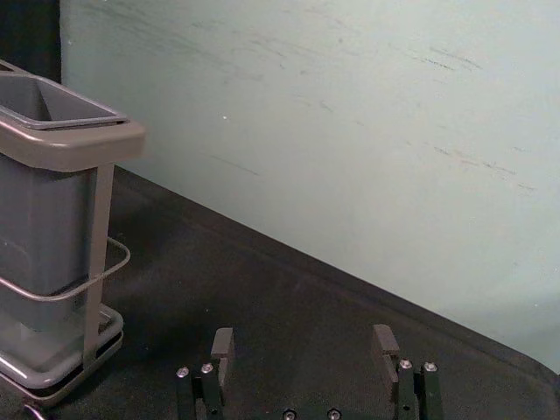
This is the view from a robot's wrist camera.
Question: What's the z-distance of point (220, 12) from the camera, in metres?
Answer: approximately 0.648 m

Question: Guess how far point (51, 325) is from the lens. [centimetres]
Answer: approximately 18.7 cm

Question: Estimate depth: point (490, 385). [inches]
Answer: approximately 12.7 in

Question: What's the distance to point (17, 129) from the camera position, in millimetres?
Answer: approximately 124 mm

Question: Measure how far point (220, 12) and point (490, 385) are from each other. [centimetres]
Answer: approximately 70.3 cm

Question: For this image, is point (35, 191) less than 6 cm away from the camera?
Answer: no

